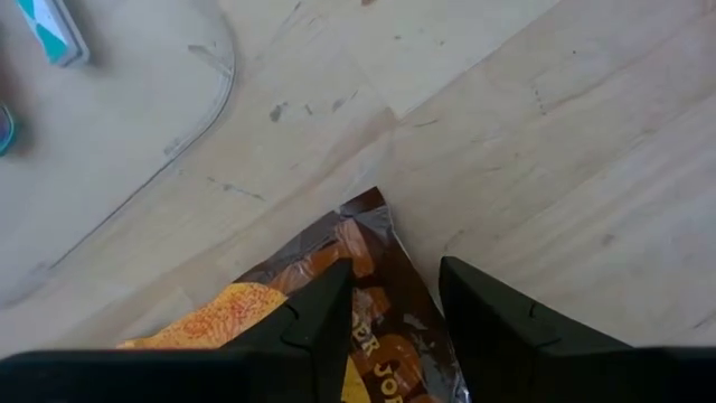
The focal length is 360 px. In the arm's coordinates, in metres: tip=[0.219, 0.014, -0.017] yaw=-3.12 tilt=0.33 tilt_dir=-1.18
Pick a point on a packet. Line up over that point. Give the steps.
Packet: pixel (375, 207)
Going straight down, the gripper lands at: (394, 268)
Error right in the image ≈ -0.005 m
Error up in the image ≈ 0.019 m
Image right, in the arm's axes = (cos(yaw), sin(yaw)) = (cos(-3.12), sin(-3.12)) = (-1.000, -0.022)
Image up, in the arm's axes = (-sin(yaw), cos(yaw)) = (0.022, -1.000)
Move = error right * image right + error up * image up = -0.005 * (-1.000, -0.022) + 0.019 * (0.022, -1.000) = (0.005, -0.019) m
Goal = tip + move = (0.219, 0.014) + (0.005, -0.019) = (0.224, -0.005) m
Length of the move = sqrt(0.005^2 + (-0.019)^2) = 0.01965 m
Lined up before moving (within 0.02 m)? 0.01965 < 0.02, so yes
